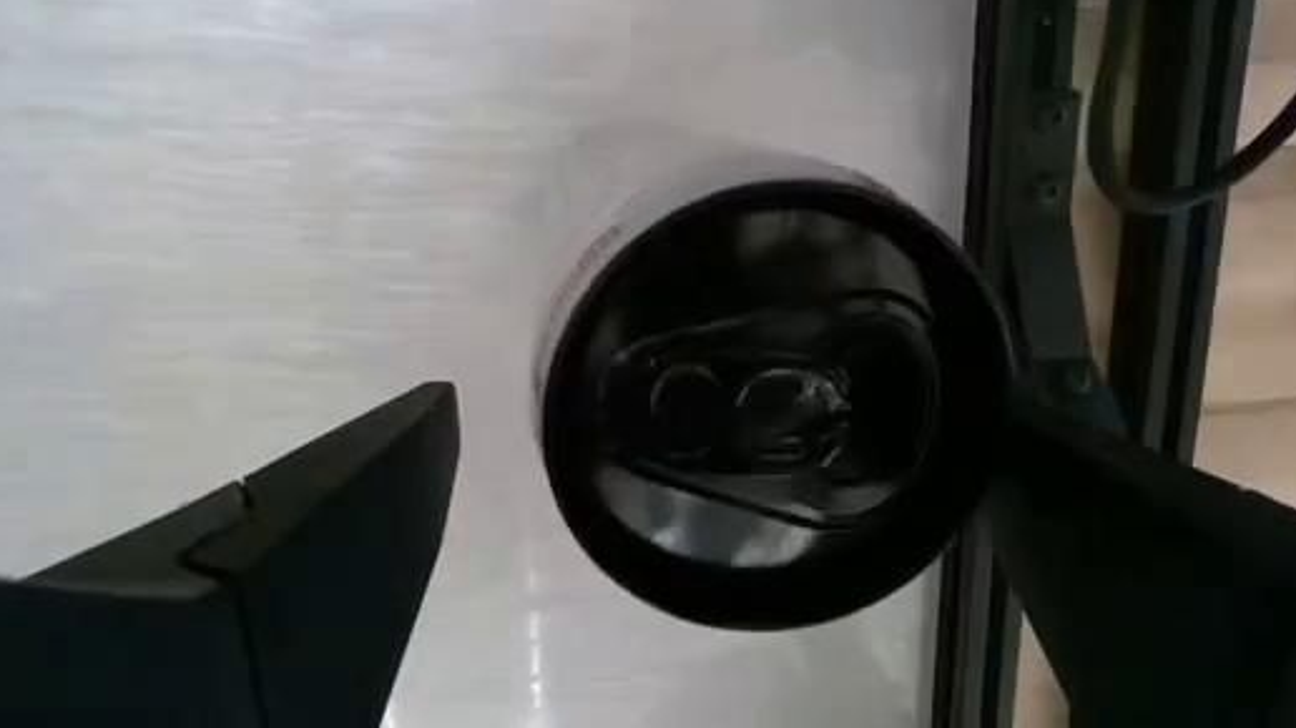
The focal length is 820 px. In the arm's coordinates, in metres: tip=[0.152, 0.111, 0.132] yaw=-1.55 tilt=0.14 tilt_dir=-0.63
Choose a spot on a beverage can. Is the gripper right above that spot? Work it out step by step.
Beverage can: pixel (762, 407)
Going straight down, the gripper lands at: (720, 417)
Gap right in the image ~ 0.002 m
Gap up in the image ~ 0.006 m
Image right, in the arm's axes = (cos(yaw), sin(yaw)) = (cos(-1.55), sin(-1.55)) = (0.021, -1.000)
Image up, in the arm's axes = (-sin(yaw), cos(yaw)) = (1.000, 0.021)
Move = gap right * image right + gap up * image up = 0.002 * (0.021, -1.000) + 0.006 * (1.000, 0.021) = (0.006, -0.002) m
Target = tip + move = (0.152, 0.111) + (0.006, -0.002) = (0.158, 0.109) m
Distance to move = sqrt(0.006**2 + (-0.002)**2) = 0.006 m
Lined up (within 0.02 m)? 0.006 < 0.02, so yes
